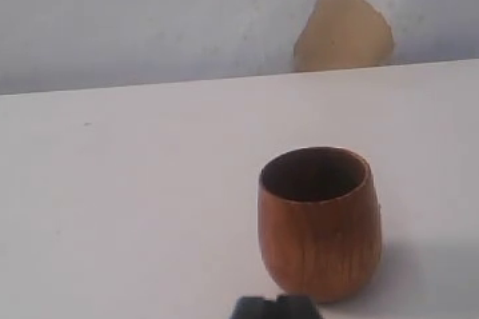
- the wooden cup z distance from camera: 36.0 cm
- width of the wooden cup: 7.2 cm
